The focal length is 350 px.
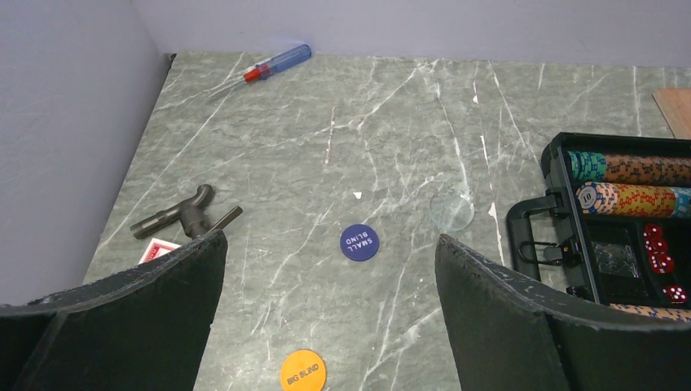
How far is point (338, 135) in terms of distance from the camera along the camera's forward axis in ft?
1.699

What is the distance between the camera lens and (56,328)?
6.1 centimetres

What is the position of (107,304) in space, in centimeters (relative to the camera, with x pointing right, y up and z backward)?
(-5.0, -2.3, -7.4)

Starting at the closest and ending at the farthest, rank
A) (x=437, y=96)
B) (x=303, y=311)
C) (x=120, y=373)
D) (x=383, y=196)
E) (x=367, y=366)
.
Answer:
(x=120, y=373) < (x=367, y=366) < (x=303, y=311) < (x=383, y=196) < (x=437, y=96)

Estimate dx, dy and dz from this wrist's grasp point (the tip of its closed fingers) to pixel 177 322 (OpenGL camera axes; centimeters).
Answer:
(-4.4, -2.0, 4.5)

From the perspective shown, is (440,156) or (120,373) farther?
(440,156)

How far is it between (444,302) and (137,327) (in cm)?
10.0

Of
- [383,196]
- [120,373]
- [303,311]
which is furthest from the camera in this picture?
[383,196]

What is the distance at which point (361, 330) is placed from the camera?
0.390 metres

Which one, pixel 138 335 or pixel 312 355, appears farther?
pixel 312 355

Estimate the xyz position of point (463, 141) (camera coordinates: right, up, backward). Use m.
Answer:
(0.173, 0.082, -0.512)

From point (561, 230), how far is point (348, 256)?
0.850ft

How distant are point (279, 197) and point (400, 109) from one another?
0.230m

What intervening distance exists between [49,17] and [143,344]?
1.570ft

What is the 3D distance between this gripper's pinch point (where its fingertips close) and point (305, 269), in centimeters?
28.5

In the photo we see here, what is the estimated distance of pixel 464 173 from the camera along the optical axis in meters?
0.486

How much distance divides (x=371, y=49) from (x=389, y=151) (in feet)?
0.667

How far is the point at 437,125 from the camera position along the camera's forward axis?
1.723ft

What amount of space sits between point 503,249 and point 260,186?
323mm

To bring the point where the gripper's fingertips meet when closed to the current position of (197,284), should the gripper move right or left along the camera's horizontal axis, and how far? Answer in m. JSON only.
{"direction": "left", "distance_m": 0.043}

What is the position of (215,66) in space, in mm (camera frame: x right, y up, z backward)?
(-217, 221, -589)

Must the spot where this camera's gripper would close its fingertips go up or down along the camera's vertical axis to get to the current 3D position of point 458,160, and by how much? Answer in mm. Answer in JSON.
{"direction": "up", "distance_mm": 71}

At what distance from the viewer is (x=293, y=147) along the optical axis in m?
0.509

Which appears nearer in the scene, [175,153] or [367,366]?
[367,366]

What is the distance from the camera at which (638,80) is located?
0.568 m

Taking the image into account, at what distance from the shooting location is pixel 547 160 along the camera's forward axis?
0.467 meters

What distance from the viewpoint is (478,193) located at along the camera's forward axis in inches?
18.53
